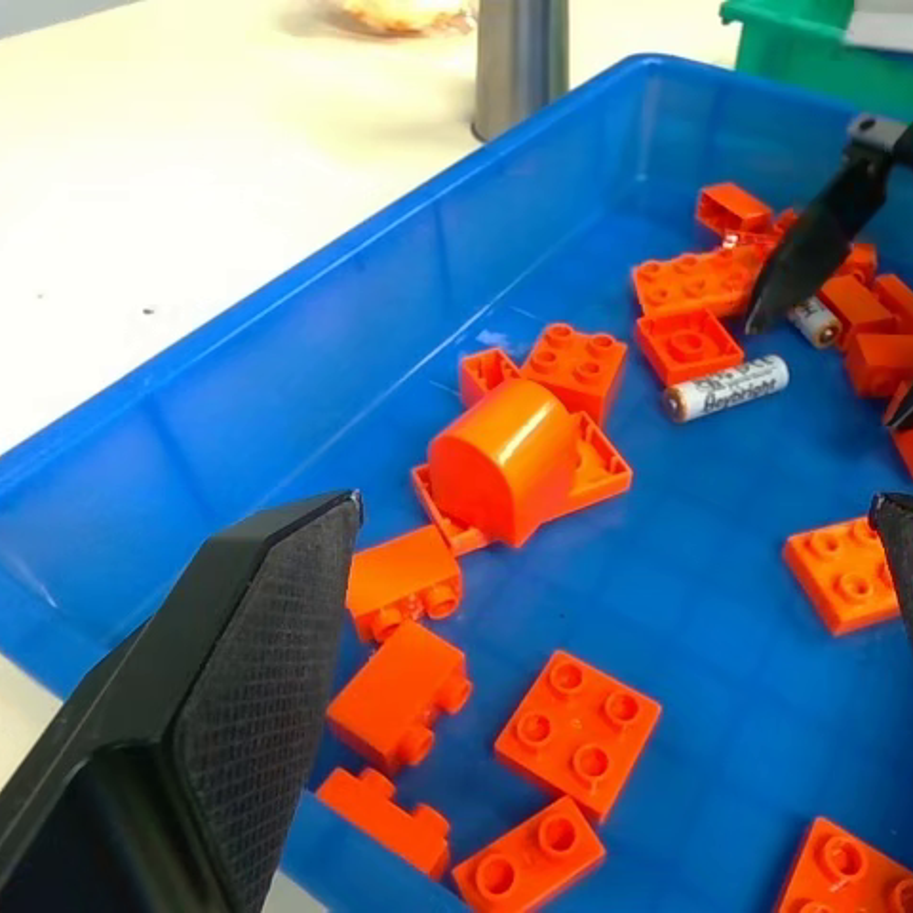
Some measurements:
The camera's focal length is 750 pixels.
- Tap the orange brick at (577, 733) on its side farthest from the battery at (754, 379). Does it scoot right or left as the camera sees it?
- right
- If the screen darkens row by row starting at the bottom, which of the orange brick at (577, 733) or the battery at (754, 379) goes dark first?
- the orange brick
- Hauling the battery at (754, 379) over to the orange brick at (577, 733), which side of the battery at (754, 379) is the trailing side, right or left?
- right
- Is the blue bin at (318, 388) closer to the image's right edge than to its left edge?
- no
